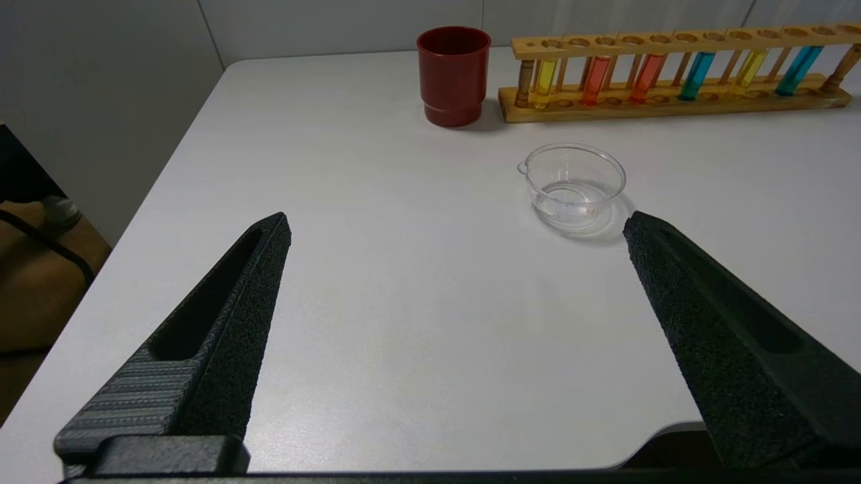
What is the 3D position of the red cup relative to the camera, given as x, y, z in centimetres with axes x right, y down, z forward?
(2.0, -15.8, 48.7)
